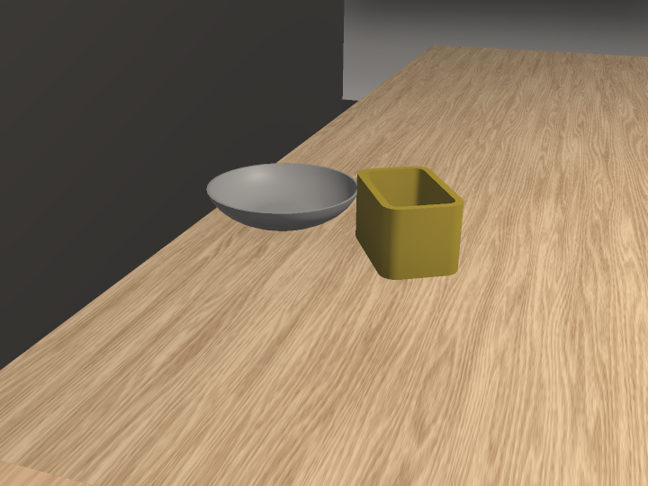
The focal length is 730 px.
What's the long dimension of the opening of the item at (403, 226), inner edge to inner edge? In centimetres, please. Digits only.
11
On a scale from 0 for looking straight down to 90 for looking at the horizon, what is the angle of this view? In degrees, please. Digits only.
66
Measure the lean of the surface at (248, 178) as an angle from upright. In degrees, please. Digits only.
36
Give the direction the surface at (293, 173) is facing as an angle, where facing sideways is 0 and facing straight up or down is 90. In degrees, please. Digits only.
32
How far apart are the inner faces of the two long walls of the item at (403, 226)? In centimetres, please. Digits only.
7
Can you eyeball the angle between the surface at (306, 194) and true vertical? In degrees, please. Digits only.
60
